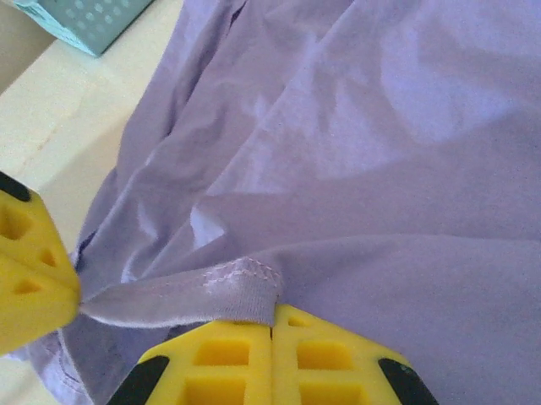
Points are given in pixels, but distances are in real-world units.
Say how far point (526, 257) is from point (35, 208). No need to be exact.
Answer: 8 in.
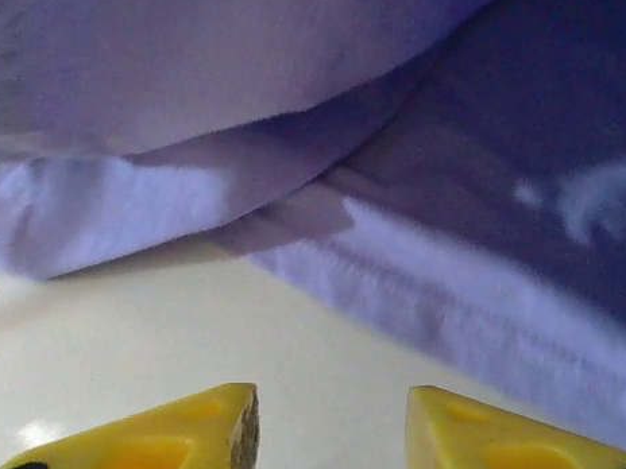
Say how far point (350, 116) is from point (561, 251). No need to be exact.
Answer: 4 in.
